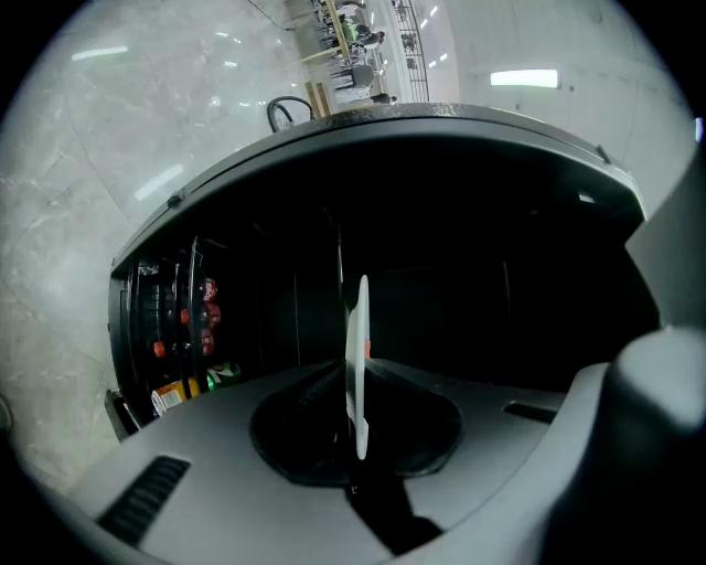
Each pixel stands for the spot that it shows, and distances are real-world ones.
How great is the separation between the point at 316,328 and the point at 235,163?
0.332 metres

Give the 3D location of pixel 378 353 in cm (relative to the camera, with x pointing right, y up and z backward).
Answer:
(5.8, -15.9, -34.1)

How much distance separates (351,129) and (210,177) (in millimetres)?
110

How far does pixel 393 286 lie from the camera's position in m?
0.346

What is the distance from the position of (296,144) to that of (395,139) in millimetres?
55

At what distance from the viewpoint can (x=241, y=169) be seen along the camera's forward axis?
0.085 m

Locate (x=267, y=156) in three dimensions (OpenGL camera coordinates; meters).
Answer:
(-0.051, 0.075, -0.081)

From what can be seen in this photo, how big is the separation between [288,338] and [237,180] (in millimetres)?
363

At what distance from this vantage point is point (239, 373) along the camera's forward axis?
34.8 cm

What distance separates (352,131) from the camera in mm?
70

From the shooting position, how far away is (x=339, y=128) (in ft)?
0.239

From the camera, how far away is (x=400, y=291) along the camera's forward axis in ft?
1.122

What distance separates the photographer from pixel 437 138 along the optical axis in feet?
0.210

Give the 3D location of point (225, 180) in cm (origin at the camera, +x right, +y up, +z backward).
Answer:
(-8.6, 6.8, -8.8)

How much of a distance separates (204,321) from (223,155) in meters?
0.831

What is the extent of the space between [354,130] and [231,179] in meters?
0.084

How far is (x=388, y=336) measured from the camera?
0.341 m

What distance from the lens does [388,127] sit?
66 mm
